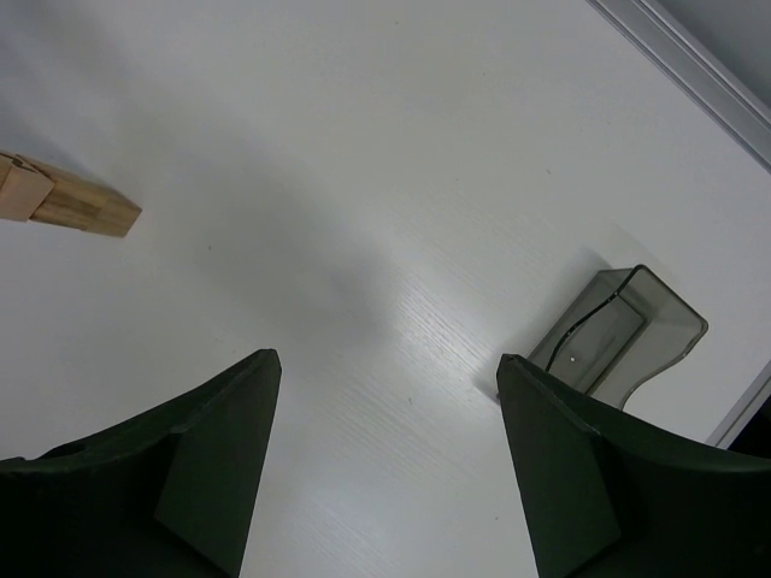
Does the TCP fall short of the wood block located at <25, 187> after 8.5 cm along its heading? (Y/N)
Y
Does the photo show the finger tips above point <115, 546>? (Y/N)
Y
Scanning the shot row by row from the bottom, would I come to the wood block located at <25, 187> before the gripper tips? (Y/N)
N
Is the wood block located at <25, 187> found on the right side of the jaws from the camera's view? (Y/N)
N
